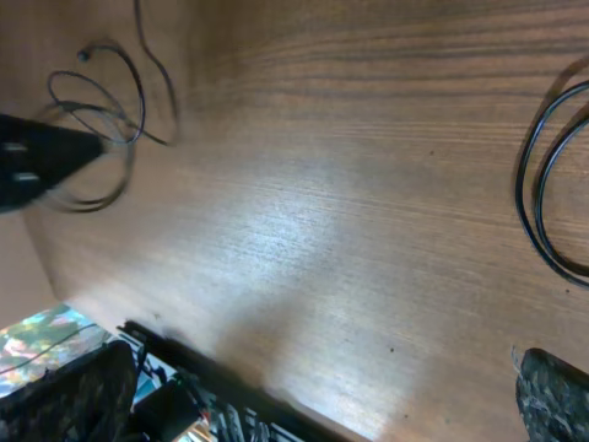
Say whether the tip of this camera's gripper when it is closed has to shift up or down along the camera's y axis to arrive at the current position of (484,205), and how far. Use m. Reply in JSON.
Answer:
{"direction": "up", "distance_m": 0.043}

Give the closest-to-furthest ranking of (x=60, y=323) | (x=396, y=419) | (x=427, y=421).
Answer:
(x=427, y=421) < (x=396, y=419) < (x=60, y=323)

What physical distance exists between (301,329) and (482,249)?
0.194 meters

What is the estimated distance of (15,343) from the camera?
2.265 meters

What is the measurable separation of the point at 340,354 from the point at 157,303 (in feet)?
1.030

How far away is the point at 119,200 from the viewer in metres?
0.524

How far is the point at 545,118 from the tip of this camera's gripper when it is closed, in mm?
163

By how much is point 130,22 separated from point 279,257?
25.5cm

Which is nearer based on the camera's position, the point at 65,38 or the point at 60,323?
the point at 65,38

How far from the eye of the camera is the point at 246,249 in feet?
1.245

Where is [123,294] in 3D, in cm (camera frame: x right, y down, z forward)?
(-26.1, 11.2, 63.5)

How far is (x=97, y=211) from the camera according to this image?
1.921 ft

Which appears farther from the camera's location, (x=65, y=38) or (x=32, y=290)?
(x=32, y=290)

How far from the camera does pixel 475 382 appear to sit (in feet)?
0.847

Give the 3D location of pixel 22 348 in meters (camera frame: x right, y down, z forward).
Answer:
(-1.470, 0.691, 2.290)

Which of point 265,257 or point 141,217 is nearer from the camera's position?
point 265,257

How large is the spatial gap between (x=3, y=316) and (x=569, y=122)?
1.023m

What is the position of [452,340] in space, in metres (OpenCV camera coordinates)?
(0.106, 0.081, 0.259)

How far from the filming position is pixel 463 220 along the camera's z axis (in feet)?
0.739

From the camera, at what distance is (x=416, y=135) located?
0.745 feet

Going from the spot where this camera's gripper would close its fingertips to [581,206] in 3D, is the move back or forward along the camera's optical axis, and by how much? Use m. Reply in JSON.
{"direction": "forward", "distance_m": 0.087}

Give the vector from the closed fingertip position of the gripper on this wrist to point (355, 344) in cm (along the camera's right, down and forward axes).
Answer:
(4.2, 6.7, 23.0)

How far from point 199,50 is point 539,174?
10.53 inches

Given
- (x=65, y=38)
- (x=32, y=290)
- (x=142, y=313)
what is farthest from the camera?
(x=32, y=290)

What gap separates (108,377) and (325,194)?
21.9 centimetres

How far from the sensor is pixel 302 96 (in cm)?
27.3

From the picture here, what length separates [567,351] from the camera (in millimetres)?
210
